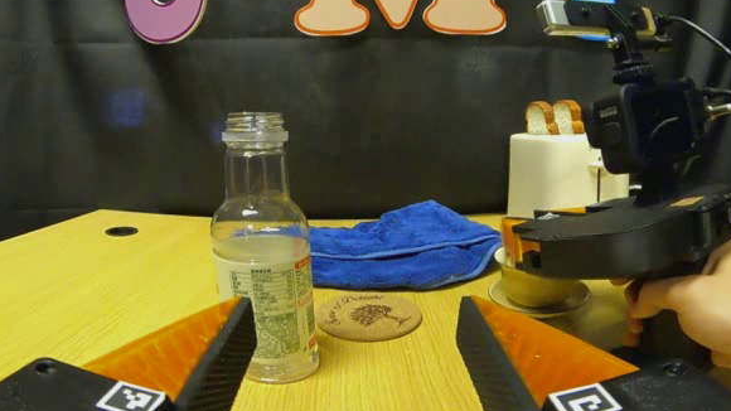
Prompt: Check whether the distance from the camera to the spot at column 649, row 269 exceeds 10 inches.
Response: no

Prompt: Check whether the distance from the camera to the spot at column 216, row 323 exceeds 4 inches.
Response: yes

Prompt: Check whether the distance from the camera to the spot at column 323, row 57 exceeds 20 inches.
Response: yes

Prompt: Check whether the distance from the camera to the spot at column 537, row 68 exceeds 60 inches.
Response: no

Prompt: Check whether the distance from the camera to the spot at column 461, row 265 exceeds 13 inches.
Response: yes

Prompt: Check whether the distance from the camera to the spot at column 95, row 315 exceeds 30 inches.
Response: no

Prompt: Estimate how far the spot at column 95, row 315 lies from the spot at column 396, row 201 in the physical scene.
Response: around 21.2 inches

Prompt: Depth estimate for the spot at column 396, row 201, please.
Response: around 28.9 inches

